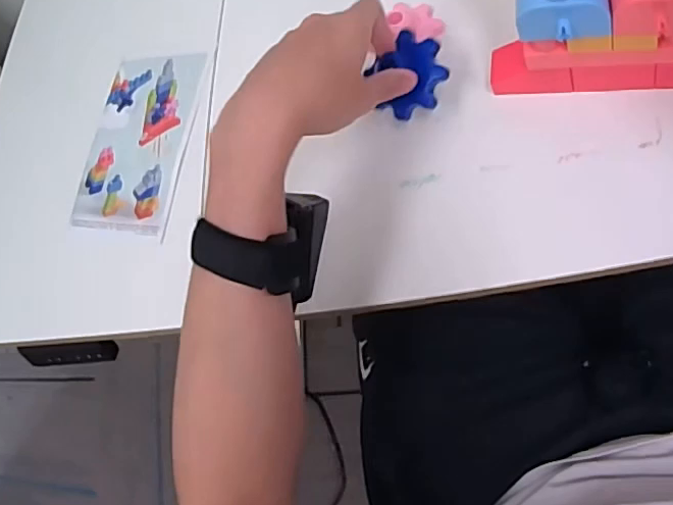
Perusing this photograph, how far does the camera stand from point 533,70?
0.431 meters

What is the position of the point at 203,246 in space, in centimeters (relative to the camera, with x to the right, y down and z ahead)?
(-8.1, -0.3, 37.7)

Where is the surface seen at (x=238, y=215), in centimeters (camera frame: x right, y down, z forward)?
(-5.7, -2.0, 36.0)

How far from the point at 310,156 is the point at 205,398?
24.4 centimetres

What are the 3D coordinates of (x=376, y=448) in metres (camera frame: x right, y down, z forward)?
(0.034, 0.190, 0.588)

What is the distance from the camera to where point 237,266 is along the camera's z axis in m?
0.366

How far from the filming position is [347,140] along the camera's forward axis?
20.59 inches

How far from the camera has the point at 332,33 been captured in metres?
0.387

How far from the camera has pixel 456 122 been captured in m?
0.487

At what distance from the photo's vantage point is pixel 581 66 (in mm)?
419

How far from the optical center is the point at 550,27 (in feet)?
1.215

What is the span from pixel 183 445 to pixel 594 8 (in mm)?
383

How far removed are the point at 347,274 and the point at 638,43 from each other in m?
0.281

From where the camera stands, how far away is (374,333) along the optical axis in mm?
574

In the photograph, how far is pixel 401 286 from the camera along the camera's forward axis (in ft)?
1.577
